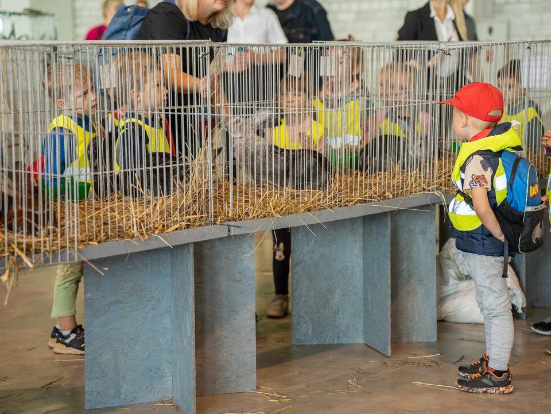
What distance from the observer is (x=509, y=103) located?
8000 millimetres

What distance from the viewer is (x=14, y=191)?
15.1ft

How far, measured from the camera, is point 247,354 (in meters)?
6.30

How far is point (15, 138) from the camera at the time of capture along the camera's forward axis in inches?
438

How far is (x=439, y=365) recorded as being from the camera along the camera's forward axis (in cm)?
689

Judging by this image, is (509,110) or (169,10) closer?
(169,10)

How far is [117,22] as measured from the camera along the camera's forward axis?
717cm

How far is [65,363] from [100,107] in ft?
6.65

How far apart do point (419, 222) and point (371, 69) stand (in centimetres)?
91

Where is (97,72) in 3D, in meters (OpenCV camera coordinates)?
(-0.66, -0.49, 5.47)

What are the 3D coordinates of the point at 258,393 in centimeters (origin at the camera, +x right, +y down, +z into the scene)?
(-7, 79, 631)

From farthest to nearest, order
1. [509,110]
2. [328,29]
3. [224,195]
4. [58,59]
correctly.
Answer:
1. [328,29]
2. [509,110]
3. [224,195]
4. [58,59]

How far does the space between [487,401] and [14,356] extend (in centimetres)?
248

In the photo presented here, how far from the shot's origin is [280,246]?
8.66 m

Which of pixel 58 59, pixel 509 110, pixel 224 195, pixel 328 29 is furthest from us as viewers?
pixel 328 29

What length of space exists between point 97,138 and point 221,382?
58.0 inches

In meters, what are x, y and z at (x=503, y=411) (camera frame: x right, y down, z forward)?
(0.90, 0.81, 5.87)

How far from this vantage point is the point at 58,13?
20.1 m

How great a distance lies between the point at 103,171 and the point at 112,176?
2.34ft

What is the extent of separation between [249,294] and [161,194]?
0.73m

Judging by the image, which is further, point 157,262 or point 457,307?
point 457,307

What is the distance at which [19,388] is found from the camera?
6472mm

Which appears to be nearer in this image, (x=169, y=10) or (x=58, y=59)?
(x=58, y=59)
